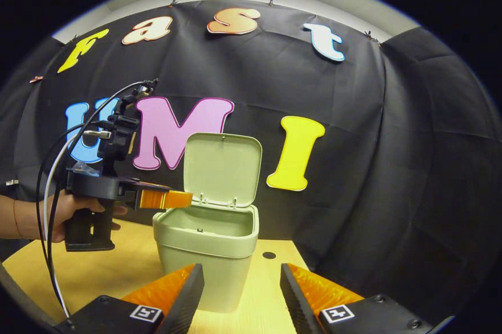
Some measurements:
Across, is the lid at pixel (x=223, y=156) bigger than 8 cm? Yes or no?

Yes.

From the camera's point of view, which is nearer: the pale green desktop bin at pixel (x=195, y=233) or the lid at pixel (x=223, y=156)?

The closer one is the pale green desktop bin.

